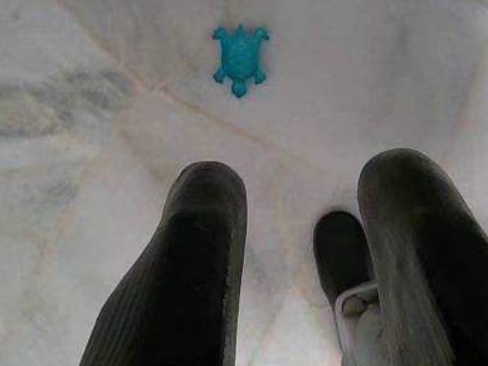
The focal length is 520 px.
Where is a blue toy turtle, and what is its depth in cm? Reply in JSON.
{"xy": [239, 57], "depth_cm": 65.8}
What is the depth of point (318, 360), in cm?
64.8
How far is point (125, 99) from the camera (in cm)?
67.4
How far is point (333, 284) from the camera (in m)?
0.60
